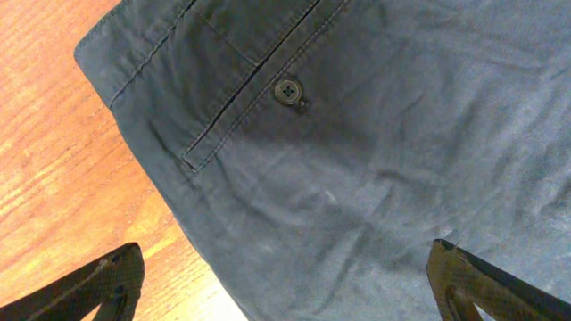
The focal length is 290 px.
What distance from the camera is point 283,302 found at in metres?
0.170

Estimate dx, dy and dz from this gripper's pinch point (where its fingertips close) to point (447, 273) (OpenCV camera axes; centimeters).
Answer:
(4.6, -0.3, -1.5)

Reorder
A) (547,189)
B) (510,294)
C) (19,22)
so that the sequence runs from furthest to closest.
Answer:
(19,22)
(547,189)
(510,294)

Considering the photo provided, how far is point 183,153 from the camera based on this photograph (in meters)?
0.174

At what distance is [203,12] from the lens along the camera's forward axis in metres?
0.166

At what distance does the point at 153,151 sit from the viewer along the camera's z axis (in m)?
0.176

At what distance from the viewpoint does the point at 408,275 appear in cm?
16.2

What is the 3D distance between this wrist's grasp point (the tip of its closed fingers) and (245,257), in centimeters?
8.4

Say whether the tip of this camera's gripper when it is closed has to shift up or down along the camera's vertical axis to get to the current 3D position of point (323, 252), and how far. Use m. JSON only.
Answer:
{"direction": "down", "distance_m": 0.019}

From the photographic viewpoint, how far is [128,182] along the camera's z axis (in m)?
0.190

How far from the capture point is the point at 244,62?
0.544 feet

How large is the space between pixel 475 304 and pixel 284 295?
120 millimetres

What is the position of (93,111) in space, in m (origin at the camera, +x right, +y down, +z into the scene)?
(-0.125, -0.031, 0.190)

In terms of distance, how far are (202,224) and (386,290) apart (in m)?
0.115

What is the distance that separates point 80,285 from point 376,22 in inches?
6.73

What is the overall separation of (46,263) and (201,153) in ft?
0.445

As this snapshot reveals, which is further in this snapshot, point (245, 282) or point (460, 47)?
point (245, 282)

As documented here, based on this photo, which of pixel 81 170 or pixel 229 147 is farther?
pixel 81 170

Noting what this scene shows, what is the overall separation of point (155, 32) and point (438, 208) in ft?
0.622

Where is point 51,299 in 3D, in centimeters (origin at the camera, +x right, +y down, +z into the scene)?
(-5.2, 3.1, 6.4)

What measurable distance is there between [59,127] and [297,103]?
0.525ft

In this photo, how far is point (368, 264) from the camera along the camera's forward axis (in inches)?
6.46

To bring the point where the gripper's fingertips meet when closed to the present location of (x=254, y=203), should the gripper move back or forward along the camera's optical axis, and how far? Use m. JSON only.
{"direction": "forward", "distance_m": 0.076}

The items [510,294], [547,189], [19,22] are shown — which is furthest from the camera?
[19,22]

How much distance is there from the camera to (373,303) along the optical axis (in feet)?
0.542

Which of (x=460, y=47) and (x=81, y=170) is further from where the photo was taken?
(x=81, y=170)

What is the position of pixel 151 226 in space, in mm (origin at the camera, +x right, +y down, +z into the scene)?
(-87, 44, 190)
